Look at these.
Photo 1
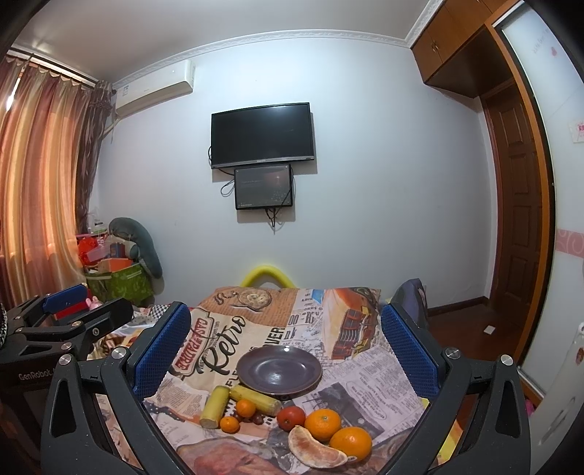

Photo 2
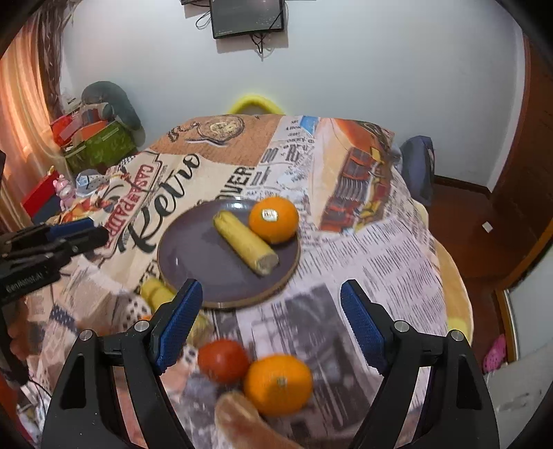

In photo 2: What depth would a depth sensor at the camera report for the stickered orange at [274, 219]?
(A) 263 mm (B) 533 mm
(A)
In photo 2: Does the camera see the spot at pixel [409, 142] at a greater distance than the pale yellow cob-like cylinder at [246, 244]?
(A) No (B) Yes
(B)
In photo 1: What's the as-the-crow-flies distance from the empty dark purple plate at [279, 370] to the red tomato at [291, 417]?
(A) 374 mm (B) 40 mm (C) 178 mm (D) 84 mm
(C)
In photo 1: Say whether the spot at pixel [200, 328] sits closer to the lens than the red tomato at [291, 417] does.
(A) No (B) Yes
(A)
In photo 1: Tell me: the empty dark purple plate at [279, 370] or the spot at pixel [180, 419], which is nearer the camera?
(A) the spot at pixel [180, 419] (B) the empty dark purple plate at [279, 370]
(A)
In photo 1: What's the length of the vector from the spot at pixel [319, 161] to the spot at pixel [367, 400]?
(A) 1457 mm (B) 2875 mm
(A)
